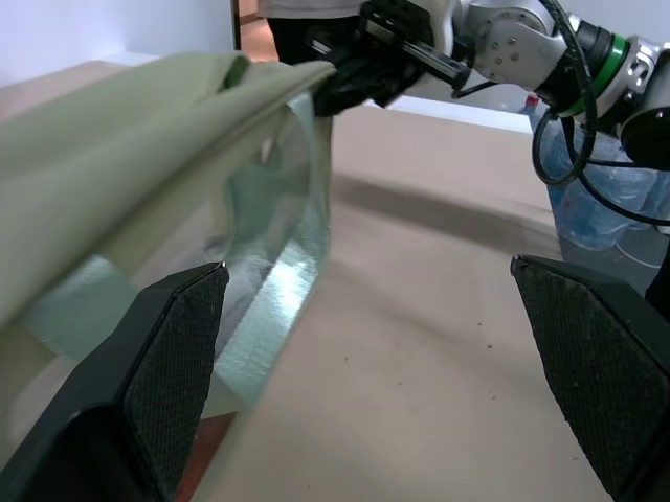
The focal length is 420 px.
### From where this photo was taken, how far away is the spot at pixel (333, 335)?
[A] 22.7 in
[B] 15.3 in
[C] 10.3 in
[C]

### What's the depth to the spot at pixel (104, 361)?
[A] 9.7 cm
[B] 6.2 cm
[B]

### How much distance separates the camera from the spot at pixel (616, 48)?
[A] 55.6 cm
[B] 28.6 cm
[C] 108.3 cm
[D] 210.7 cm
[B]

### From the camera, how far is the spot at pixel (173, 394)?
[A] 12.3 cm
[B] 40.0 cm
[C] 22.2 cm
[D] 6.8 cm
[D]

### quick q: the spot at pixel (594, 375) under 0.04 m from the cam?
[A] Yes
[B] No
[B]

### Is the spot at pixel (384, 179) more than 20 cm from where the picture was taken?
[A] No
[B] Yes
[B]

